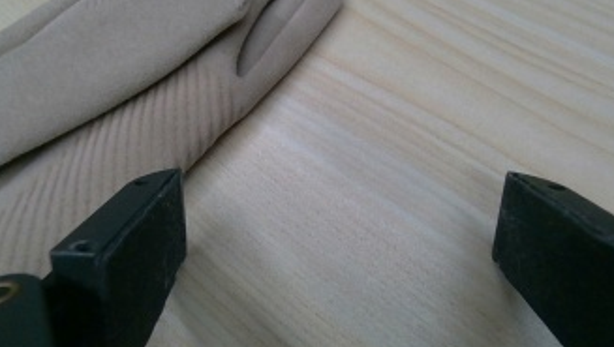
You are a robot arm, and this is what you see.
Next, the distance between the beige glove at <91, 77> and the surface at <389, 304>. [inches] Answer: About 3.7 inches
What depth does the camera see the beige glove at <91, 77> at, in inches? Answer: About 4.0 inches
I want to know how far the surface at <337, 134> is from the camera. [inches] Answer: About 4.9 inches
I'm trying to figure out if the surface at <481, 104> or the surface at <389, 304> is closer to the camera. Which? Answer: The surface at <389, 304>
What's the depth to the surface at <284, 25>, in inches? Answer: About 5.0 inches
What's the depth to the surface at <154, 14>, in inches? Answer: About 4.4 inches
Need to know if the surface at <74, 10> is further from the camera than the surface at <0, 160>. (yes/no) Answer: Yes
